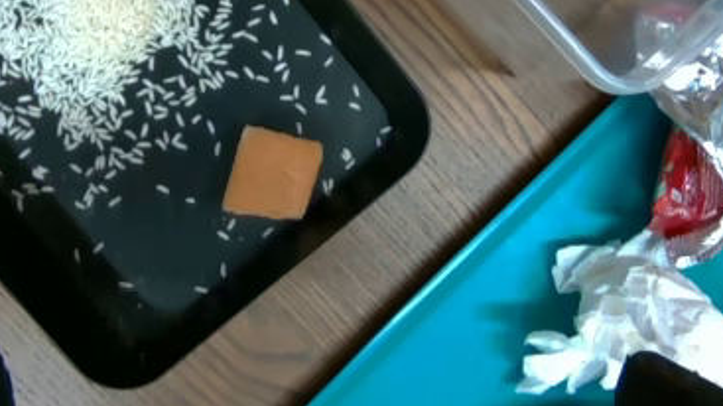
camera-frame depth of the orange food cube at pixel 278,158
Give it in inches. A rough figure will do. 11
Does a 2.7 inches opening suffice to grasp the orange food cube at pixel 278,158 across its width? yes
